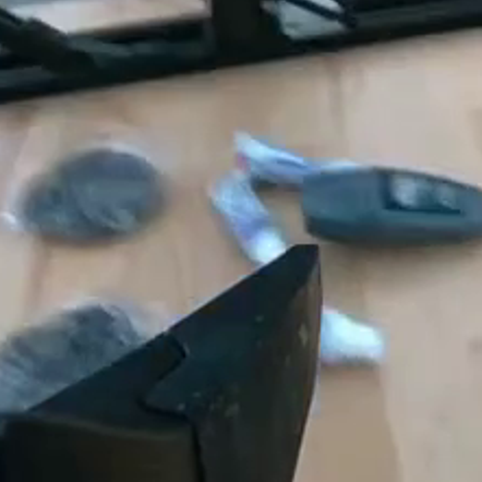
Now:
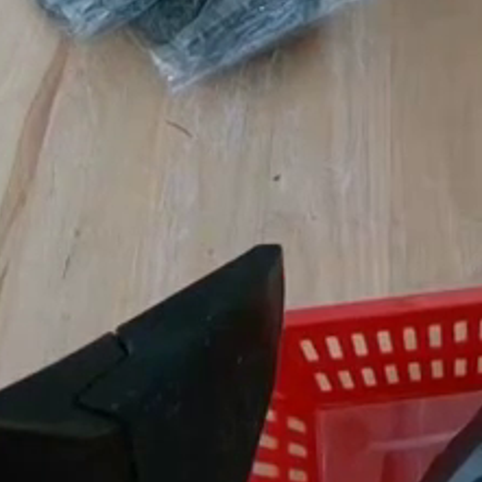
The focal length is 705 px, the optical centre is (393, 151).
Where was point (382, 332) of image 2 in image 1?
out of view
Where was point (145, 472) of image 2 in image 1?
on the gripper
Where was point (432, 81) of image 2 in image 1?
[327, 472]
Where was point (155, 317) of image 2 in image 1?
on the gripper
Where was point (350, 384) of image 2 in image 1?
out of view
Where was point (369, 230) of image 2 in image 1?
out of view
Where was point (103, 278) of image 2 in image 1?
out of view
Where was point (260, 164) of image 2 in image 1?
out of view
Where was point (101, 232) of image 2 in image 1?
out of view
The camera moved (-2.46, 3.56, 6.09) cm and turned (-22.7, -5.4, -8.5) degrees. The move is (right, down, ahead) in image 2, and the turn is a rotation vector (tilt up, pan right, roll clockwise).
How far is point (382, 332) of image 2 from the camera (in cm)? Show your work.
Same point in image 1: out of view, so can't triangulate
Depth ≈ 18.8 cm
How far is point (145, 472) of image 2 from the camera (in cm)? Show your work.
Same point in image 1: it moves with the camera, so can't triangulate
Depth ≈ 6.1 cm
